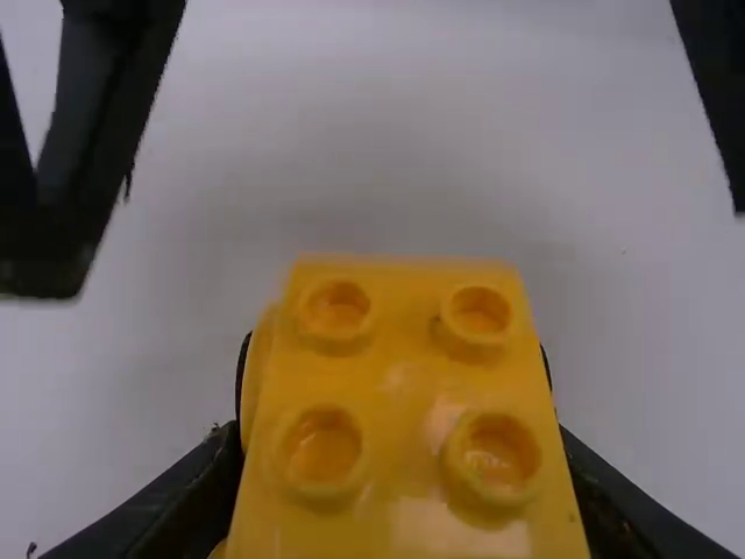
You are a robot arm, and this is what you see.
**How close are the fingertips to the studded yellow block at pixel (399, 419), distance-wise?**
Around 3.0 cm, I'd say.

